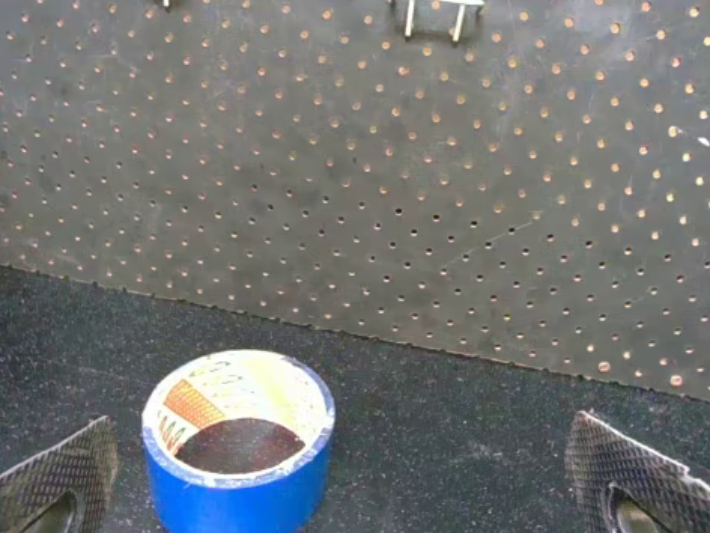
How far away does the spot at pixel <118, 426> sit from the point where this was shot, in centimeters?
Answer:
Around 27.9 cm
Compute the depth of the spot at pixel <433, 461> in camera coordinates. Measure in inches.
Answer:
Around 11.2 in
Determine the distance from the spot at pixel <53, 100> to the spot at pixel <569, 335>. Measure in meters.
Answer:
Around 0.404 m
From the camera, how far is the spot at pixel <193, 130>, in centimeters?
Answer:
Around 33.7 cm
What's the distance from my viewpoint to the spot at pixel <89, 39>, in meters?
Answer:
Around 0.323 m
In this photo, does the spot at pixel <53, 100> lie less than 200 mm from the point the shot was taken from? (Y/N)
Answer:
N
